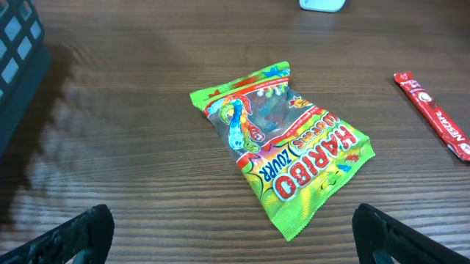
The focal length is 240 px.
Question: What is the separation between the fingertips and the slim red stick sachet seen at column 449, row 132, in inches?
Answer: The gap is 13.8 inches.

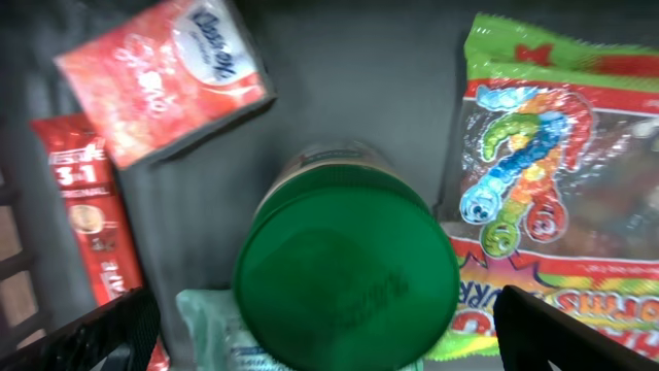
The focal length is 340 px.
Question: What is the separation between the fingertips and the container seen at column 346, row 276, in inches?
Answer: The gap is 0.4 inches.

